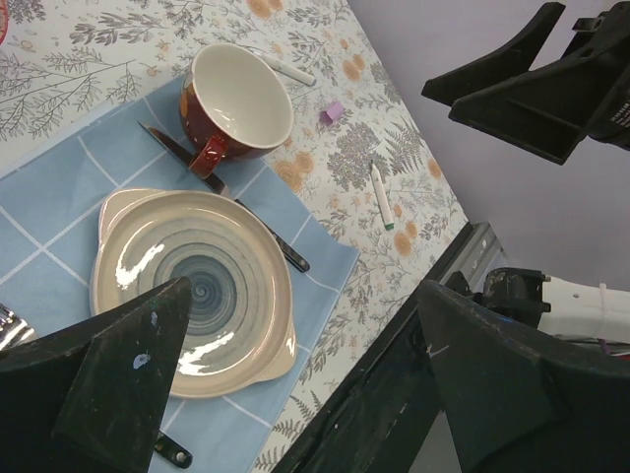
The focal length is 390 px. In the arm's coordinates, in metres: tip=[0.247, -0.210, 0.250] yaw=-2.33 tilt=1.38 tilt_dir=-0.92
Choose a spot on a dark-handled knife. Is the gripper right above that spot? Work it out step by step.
Dark-handled knife: pixel (169, 143)
Spot straight below the gripper: (129, 355)
Offset right in the picture ≈ -0.005 m (measured parallel to the ground, though from here the point appears right of the landing spot)
Offset up in the picture ≈ 0.204 m
Picture right, in the arm's axes = (cos(yaw), sin(yaw)) = (cos(-2.33), sin(-2.33)) = (-0.688, -0.725)
Picture up, in the arm's axes = (-sin(yaw), cos(yaw)) = (0.725, -0.688)
Move = offset right * picture right + offset up * picture up = -0.005 * (-0.688, -0.725) + 0.204 * (0.725, -0.688) = (0.151, -0.137) m
New position = tip + move = (0.247, -0.210) + (0.151, -0.137) = (0.398, -0.347) m
Distance to move = sqrt(0.151^2 + (-0.137)^2) = 0.204 m
Lined up (within 0.02 m)? 0.204 >= 0.02, so no
